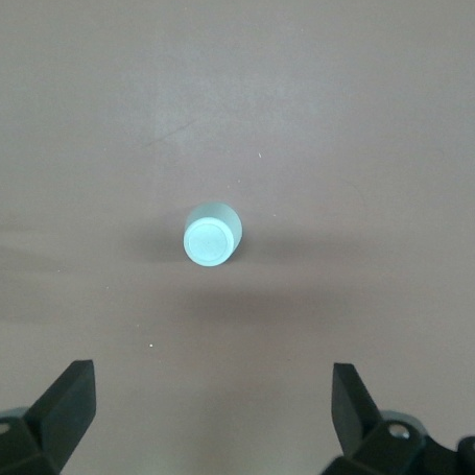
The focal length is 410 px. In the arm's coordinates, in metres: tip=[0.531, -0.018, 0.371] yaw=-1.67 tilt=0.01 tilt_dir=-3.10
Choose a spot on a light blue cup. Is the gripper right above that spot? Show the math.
Light blue cup: pixel (213, 230)
Where the gripper would land: (232, 247)
Offset right in the picture ≈ -0.020 m
Offset up in the picture ≈ 0.020 m
Picture right, in the arm's axes = (cos(yaw), sin(yaw)) = (cos(-1.67), sin(-1.67)) = (-0.099, -0.995)
Picture up, in the arm's axes = (-sin(yaw), cos(yaw)) = (0.995, -0.099)
Move = offset right · picture right + offset up · picture up = -0.020 · (-0.099, -0.995) + 0.020 · (0.995, -0.099) = (0.022, 0.018) m
Goal = tip + move = (0.531, -0.018) + (0.022, 0.018) = (0.553, 0.000) m
Length of the move = √(0.022² + 0.018²) = 0.028 m
Lined up (within 0.02 m)? 0.028 ≥ 0.02, so no
